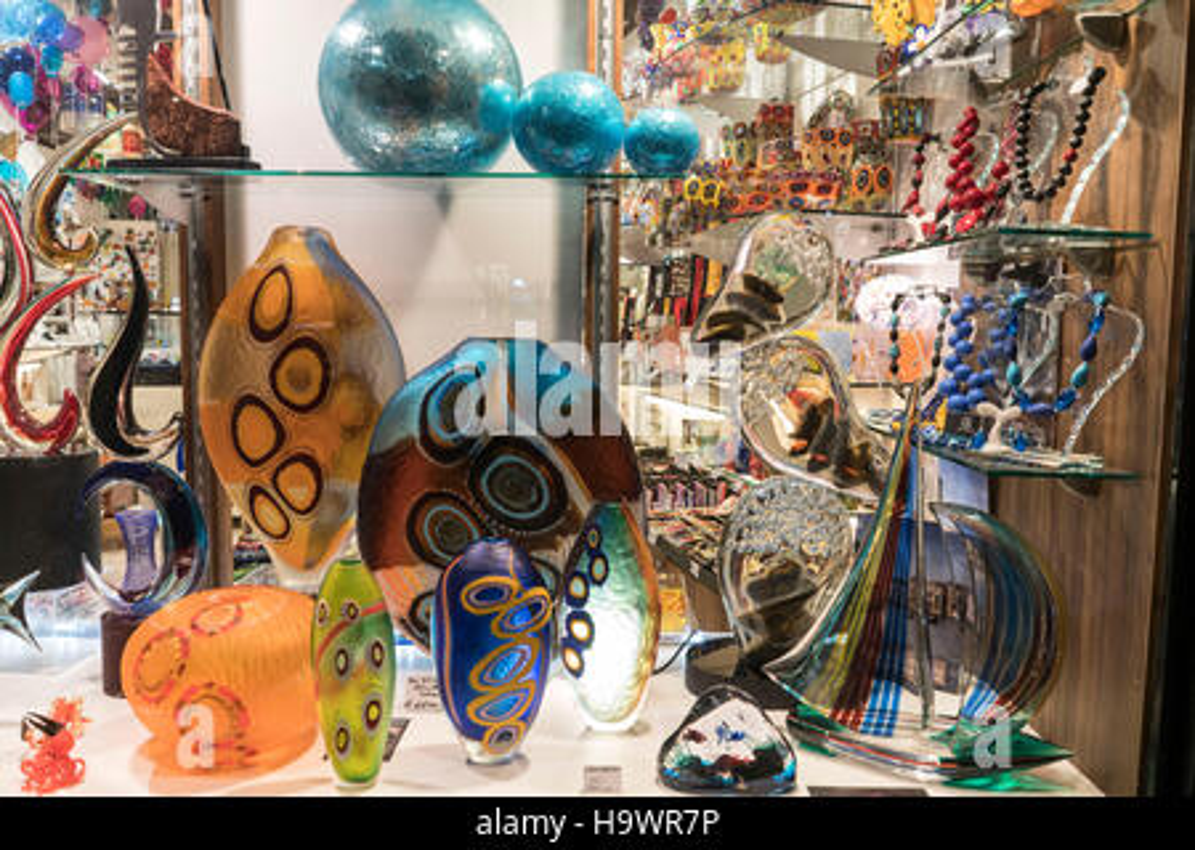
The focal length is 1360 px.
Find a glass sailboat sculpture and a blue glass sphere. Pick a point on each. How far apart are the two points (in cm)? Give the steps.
Glass sailboat sculpture: pixel (930, 644), depth ≈ 157.3 cm
Blue glass sphere: pixel (569, 123), depth ≈ 160.1 cm
Difference across the image ≈ 74.0 cm
Depth difference = 160.1 − 157.3 = 2.8 cm
Total distance = √(difference across the image² + depth difference²) = √(74.0² + 2.8²) = 74.1 cm
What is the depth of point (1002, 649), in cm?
153.5
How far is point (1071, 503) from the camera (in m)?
1.58
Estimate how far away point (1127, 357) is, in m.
1.48
